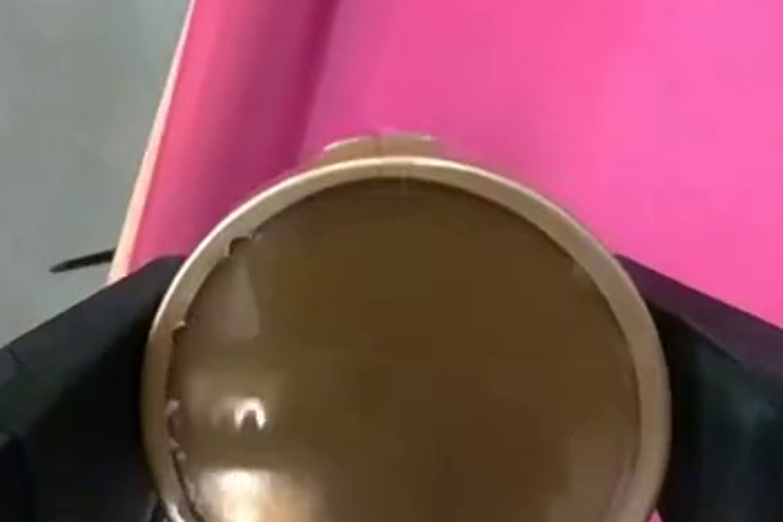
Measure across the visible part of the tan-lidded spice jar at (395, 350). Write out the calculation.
Actual span ≈ 5.8 cm
Edges: (146, 350), (661, 350)
Span in pixels = 661 - 146 = 515 px
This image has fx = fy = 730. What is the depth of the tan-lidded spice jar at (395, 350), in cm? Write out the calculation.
Depth = focal length * actual span / span in pixels = 730 * 5.8 / 515 = 8.2 cm
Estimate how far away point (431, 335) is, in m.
0.084
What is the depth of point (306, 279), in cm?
8.5
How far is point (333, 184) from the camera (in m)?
0.083
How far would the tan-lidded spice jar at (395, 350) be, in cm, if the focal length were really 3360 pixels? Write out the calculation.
Depth = focal length * actual span / span in pixels = 3360 * 5.8 / 515 = 37.8 cm
